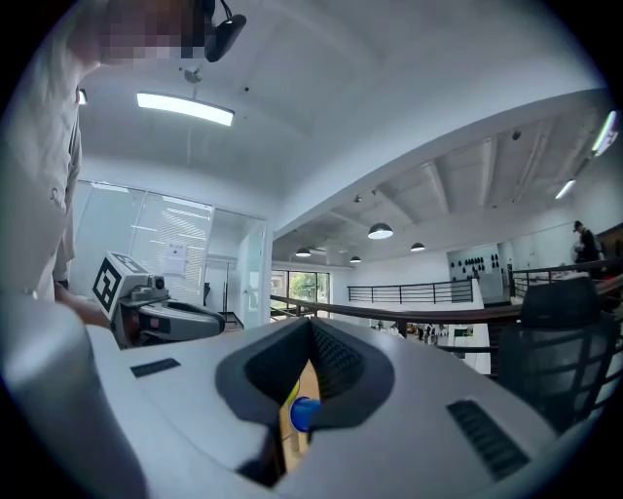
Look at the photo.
Query: Compute the depth of point 195,322 in camera coordinates. Tell me briefly.
Result: By my estimate, point 195,322 is 0.12 meters from the camera.
Query: Let me know whether point 376,260 is farther from the camera than 4 meters. True or false?
Result: true
Query: Checking: how far is point 342,257 from my camera right now? Use a full sentence.
Result: The estimated depth of point 342,257 from the camera is 6.76 meters.
